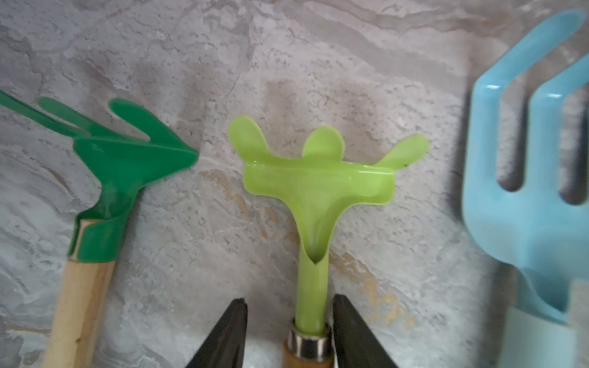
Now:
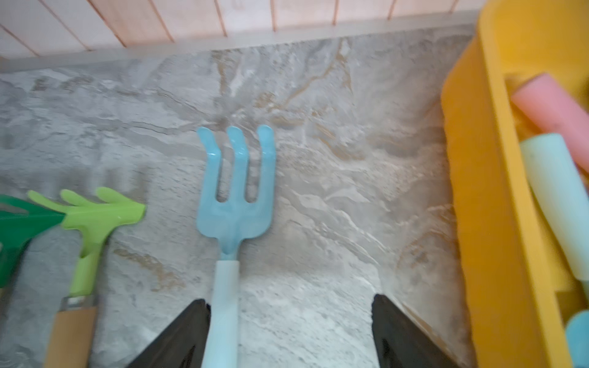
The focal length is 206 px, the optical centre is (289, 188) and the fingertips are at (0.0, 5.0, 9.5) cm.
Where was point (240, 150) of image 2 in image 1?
[550, 93]
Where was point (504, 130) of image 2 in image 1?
out of view
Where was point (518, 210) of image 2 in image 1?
out of view
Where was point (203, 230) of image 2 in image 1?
[482, 244]
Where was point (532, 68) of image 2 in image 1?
out of view
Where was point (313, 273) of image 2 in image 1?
out of view
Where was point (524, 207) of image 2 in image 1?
out of view
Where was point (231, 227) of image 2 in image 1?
[540, 249]
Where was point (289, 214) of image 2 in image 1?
out of view
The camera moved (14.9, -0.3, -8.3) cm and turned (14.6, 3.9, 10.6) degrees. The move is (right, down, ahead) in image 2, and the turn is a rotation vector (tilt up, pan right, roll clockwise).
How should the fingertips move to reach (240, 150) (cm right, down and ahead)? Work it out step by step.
Same point in image 1: (550, 93)
Lens distortion: small
With the camera's turn undone = (550, 93) rotated by (-14.6, -3.9, -10.6) degrees = (481, 119)
Disparity in x = 481 − 240 = 241 px
Pixels from centre = 481 − 289 = 192 px
Depth = (focal length × move right − pixels from centre × move ahead) ÷ disparity = (206 × 14.9 − 192 × (-8.3)) ÷ 241 = (3069.4 − (-1593.6)) ÷ 241 = 4663 ÷ 241 = 19.3 cm
Right of the camera ≈ -4.6 cm
Down from the camera ≈ -3.3 cm
Offset = (right, down, depth) − fingertips = (-4.6, -3.3, 19.3) − (0.0, 5.0, 9.5) = (-4.6, -8.3, 9.8) cm
Would closing now pinch that exact spot? no
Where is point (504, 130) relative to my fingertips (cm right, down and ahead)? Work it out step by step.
Same point in image 1: out of view, so can't triangulate
Estimated depth ≈ 11.1 cm
Right of the camera ≈ 11.6 cm
Down from the camera ≈ -2.9 cm
Offset = (right, down, depth) − fingertips = (11.6, -2.9, 11.1) − (0.0, 5.0, 9.5) = (11.6, -7.9, 1.6) cm
Would closing now pinch that exact spot? no
